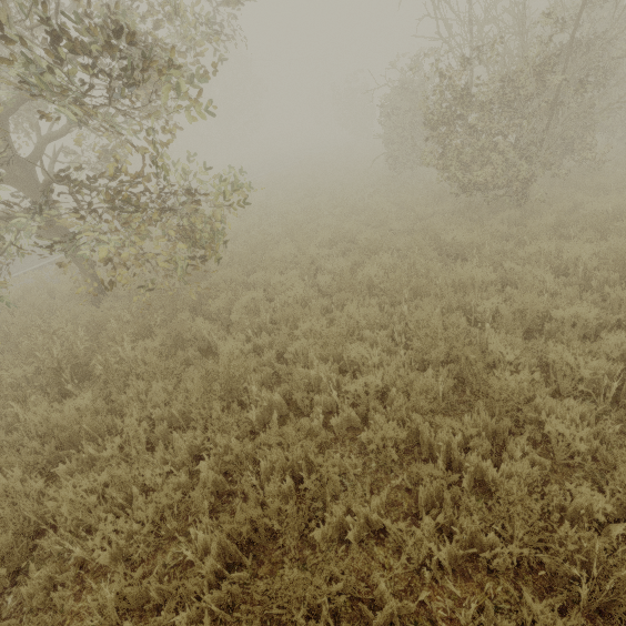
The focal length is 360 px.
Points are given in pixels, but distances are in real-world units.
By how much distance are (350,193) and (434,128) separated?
5313mm

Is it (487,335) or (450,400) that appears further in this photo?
(487,335)

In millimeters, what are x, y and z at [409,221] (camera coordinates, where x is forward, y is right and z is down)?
(10077, 2688, -2596)

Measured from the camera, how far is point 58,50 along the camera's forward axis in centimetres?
355

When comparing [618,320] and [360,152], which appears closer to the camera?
[618,320]

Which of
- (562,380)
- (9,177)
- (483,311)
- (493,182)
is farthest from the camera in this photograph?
(493,182)

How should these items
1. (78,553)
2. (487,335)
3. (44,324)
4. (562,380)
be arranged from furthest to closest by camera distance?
(44,324), (487,335), (562,380), (78,553)

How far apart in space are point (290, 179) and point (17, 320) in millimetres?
15825

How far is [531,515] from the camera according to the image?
2.97m

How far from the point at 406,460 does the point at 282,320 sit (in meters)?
3.03

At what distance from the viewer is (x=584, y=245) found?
6.05 metres

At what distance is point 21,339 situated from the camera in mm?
6426

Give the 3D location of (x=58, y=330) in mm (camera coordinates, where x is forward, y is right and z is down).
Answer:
(6559, -4830, 318)

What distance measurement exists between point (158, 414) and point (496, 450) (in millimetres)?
4138

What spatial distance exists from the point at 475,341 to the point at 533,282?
198 cm

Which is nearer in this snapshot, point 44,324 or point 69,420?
point 69,420

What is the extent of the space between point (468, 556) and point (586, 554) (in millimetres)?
821

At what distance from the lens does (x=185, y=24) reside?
5.02 meters

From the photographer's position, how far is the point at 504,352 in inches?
179

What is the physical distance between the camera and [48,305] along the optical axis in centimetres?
881

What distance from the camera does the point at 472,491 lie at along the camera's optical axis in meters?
3.50
